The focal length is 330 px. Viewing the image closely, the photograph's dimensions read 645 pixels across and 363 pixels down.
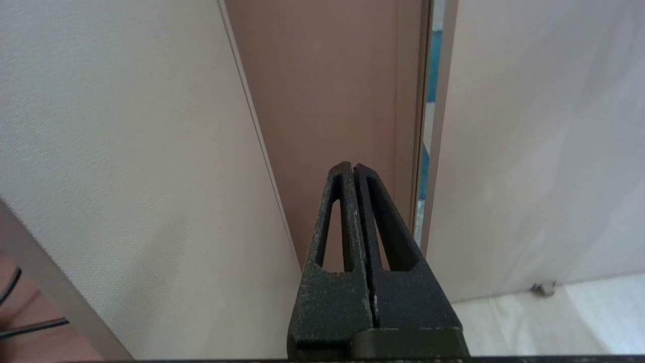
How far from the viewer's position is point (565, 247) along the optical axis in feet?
2.424

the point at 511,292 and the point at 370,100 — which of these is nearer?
the point at 370,100

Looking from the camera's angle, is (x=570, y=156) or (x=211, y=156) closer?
(x=211, y=156)

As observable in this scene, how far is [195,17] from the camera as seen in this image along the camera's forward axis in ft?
1.148

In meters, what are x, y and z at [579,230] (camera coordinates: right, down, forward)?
(0.552, 0.094, 0.700)

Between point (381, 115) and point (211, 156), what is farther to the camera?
point (381, 115)

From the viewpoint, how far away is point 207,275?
0.997ft

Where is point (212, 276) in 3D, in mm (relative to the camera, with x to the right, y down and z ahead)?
(-106, 87, 316)

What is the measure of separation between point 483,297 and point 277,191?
605mm

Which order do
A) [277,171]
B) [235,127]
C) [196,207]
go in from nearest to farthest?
[196,207]
[235,127]
[277,171]

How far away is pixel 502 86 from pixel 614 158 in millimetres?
287

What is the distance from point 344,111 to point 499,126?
257 mm

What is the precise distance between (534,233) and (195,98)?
712 mm

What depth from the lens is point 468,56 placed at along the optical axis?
0.452 meters

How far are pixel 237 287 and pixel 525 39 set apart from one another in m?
0.493

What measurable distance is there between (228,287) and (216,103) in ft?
0.692

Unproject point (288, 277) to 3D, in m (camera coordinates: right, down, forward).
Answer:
(-0.074, 0.196, 0.712)

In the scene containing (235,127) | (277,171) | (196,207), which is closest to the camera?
(196,207)

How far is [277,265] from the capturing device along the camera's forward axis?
62.0cm

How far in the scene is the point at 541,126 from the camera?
1.728 ft

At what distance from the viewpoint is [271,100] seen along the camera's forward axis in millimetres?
586

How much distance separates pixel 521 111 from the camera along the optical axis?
1.667 feet

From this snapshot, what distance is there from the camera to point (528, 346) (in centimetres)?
76.9
